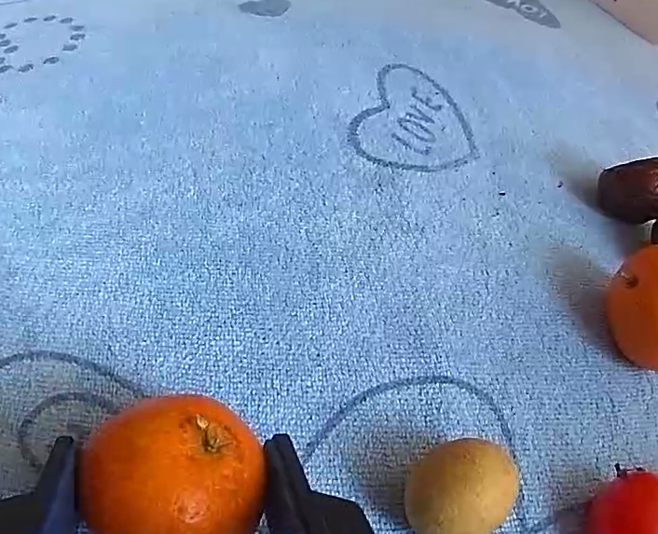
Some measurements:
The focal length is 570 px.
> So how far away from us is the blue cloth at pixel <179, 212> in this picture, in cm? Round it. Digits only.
19
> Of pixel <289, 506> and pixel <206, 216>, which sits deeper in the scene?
pixel <206, 216>
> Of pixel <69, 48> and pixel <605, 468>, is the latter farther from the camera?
Nope.
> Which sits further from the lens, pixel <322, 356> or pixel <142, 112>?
pixel <142, 112>
